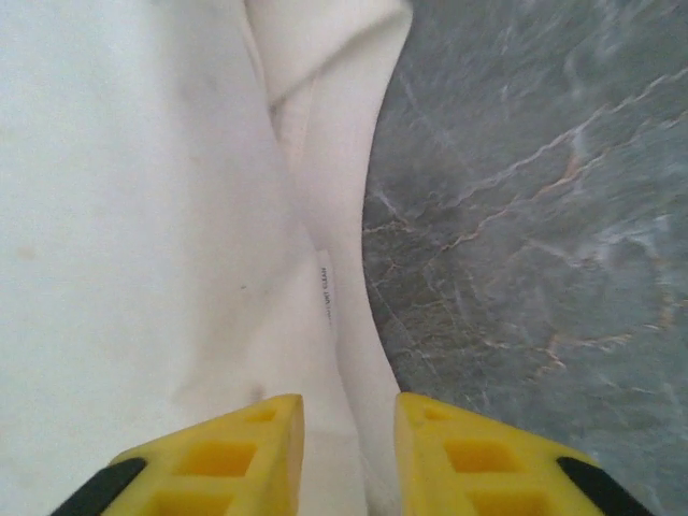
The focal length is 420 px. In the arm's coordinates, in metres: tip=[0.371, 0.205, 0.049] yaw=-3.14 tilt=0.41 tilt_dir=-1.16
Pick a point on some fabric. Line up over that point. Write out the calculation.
Fabric: at (185, 140)
Going straight down, the gripper lands at: (368, 363)
Offset right in the picture ≈ -0.052 m
Offset up in the picture ≈ 0.066 m
Picture right, in the arm's axes = (cos(yaw), sin(yaw)) = (cos(-3.14), sin(-3.14)) = (-1.000, -0.002)
Picture up, in the arm's axes = (-sin(yaw), cos(yaw)) = (0.002, -1.000)
Move = offset right · picture right + offset up · picture up = -0.052 · (-1.000, -0.002) + 0.066 · (0.002, -1.000) = (0.052, -0.066) m
Goal = tip + move = (0.371, 0.205) + (0.052, -0.066) = (0.423, 0.139) m
Distance to move = √(0.052² + (-0.066)²) = 0.084 m
Lined up before the move (within 0.02 m)? 0.084 ≥ 0.02, so no
